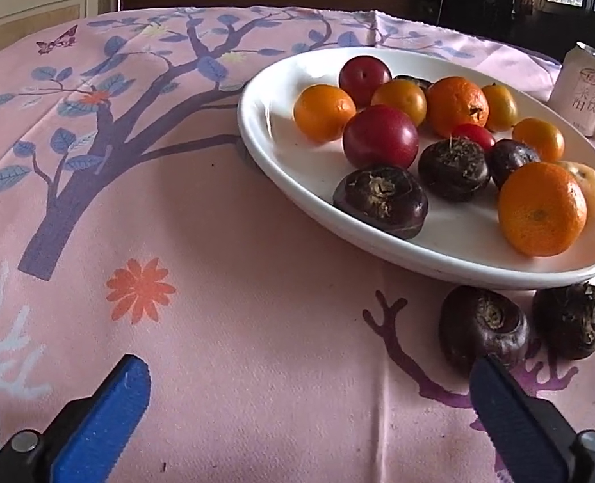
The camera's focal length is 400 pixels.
distance from camera to the spot at pixel (593,336)? I need it in inches. Number only. -> 5.5
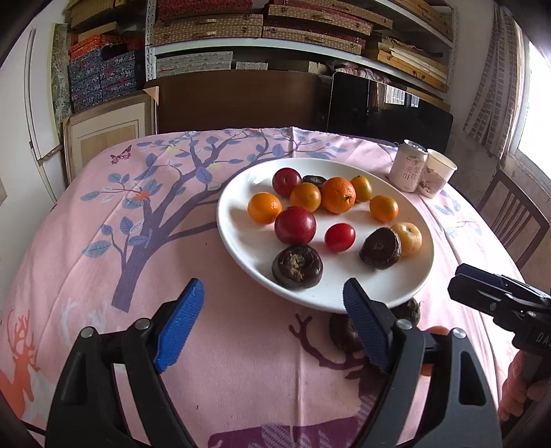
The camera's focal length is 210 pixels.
distance from camera to the spot at pixel (375,219)? I need it in inches. Number only. -> 10.4
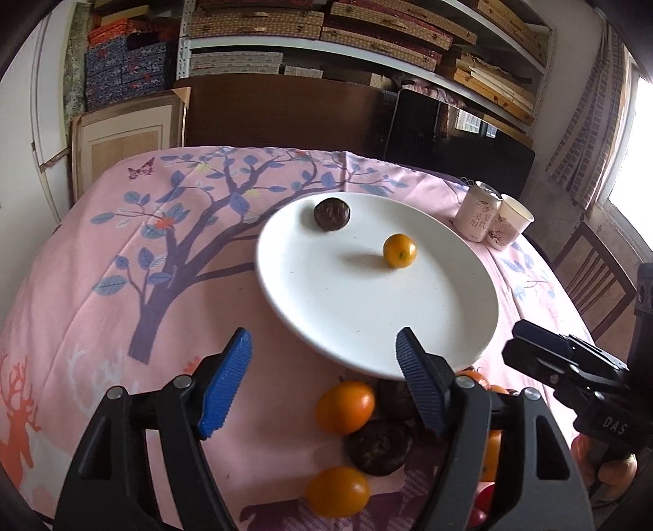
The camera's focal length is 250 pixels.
distance from camera to the spot at pixel (332,157)? I need it in inches. Number only. -> 18.7
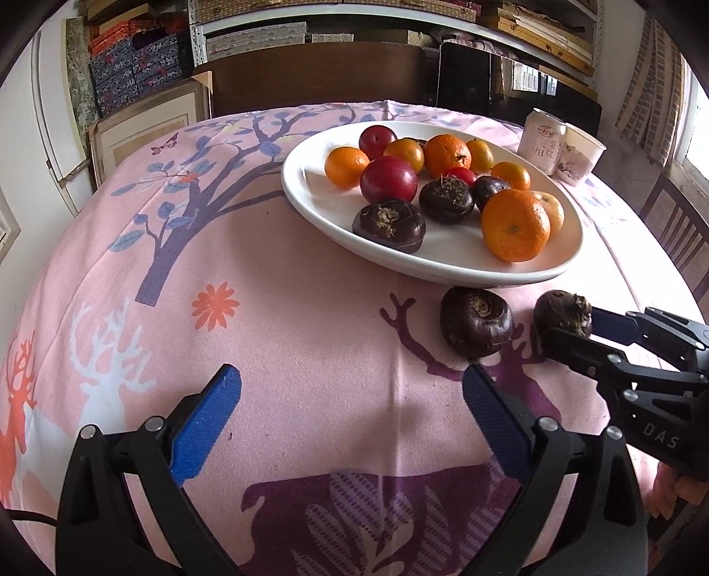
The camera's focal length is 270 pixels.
distance from camera to the spot at pixel (379,206)? I need it in inches. Number only. -> 6.2
